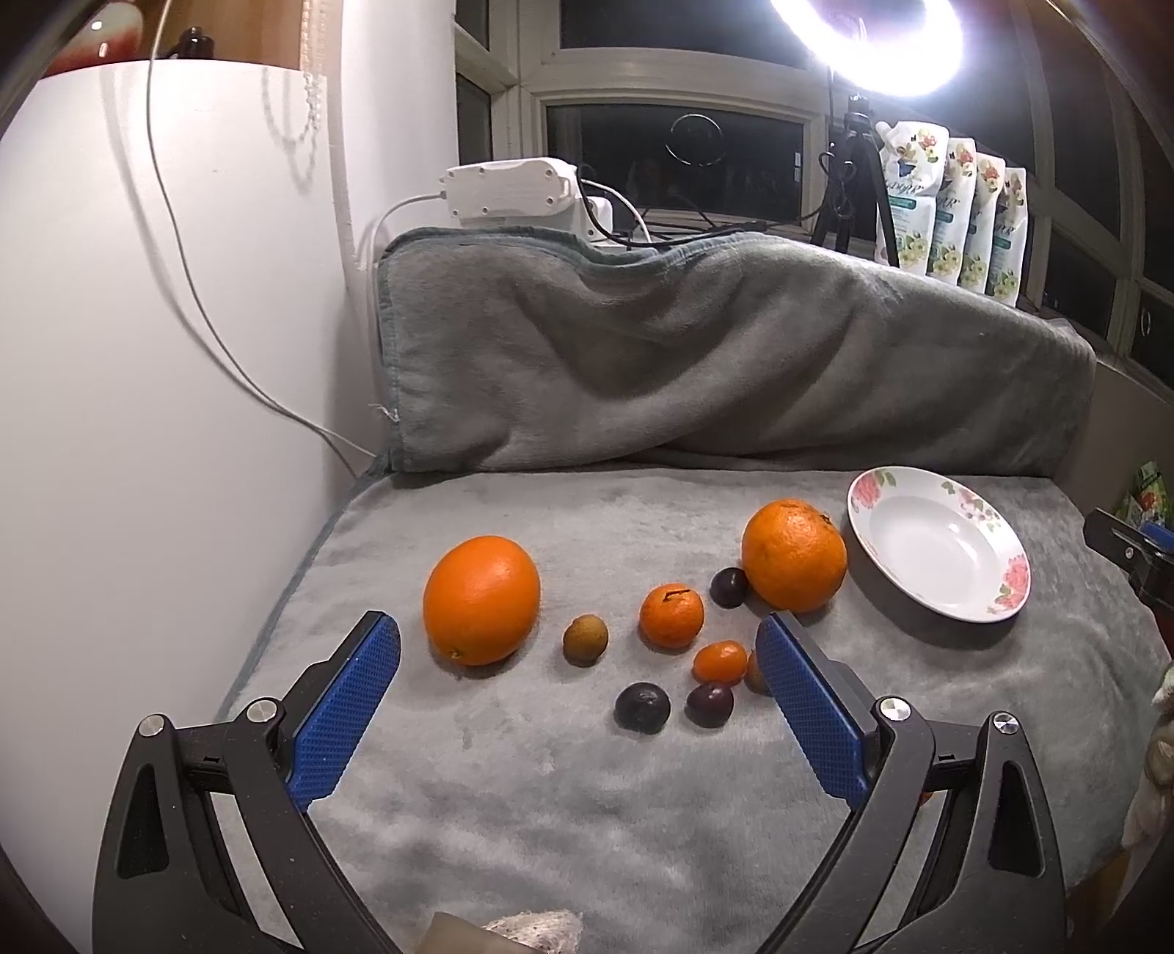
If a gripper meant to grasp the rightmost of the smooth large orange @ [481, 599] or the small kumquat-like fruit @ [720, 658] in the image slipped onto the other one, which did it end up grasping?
The smooth large orange

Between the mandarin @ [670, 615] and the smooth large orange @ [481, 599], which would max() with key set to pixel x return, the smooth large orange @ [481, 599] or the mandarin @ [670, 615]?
The mandarin

